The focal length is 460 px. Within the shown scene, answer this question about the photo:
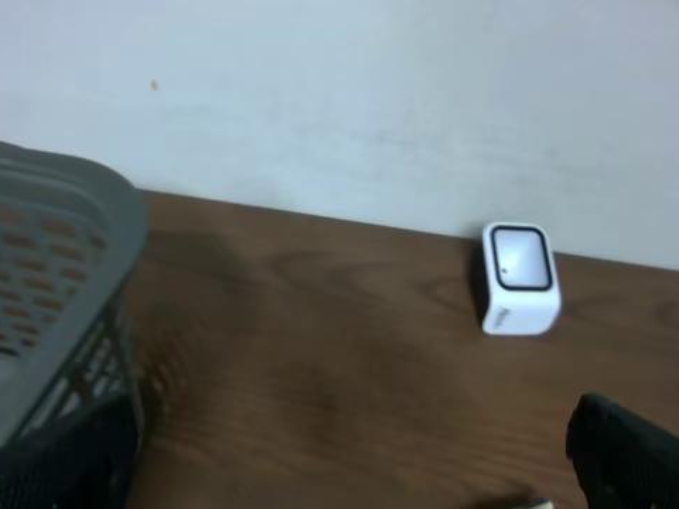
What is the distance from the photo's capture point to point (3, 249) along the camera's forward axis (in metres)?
0.32

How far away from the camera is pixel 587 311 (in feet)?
1.96

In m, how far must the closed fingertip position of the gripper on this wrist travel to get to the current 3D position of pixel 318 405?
0.41

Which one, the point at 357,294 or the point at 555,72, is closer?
the point at 555,72

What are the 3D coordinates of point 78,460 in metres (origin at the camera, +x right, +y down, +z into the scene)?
(-0.043, 0.034, 0.077)

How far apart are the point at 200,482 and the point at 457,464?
0.25 m

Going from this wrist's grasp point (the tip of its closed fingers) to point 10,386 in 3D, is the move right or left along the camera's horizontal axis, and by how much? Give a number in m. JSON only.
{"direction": "left", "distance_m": 0.135}

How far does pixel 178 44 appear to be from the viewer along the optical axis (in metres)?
0.51

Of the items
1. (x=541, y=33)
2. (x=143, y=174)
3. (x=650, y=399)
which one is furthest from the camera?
(x=143, y=174)

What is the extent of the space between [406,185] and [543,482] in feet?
1.23

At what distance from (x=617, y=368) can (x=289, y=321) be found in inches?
15.78

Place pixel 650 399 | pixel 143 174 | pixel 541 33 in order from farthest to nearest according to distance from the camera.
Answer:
1. pixel 143 174
2. pixel 650 399
3. pixel 541 33

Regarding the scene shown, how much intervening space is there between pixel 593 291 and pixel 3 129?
32.67 inches

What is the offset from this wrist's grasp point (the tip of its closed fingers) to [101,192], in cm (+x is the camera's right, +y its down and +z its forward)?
(-13.8, -6.9, 17.1)

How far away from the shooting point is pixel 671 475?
0.07 meters

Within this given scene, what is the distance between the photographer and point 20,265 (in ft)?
1.12

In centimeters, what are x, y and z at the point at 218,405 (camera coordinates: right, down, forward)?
(-12.4, 15.5, 47.3)

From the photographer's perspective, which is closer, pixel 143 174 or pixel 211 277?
pixel 211 277

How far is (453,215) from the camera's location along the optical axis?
63.9cm

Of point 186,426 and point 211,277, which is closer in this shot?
point 186,426

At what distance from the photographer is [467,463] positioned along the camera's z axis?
0.46 metres

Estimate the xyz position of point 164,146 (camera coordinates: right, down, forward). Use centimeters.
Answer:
(-23.1, -14.3, 61.3)

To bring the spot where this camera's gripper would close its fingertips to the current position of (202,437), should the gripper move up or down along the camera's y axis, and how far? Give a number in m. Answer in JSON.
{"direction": "down", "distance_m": 0.145}

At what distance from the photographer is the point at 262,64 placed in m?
0.52

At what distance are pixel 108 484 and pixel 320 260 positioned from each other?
20.79 inches

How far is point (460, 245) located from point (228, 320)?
0.34m

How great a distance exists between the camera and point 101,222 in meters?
0.27
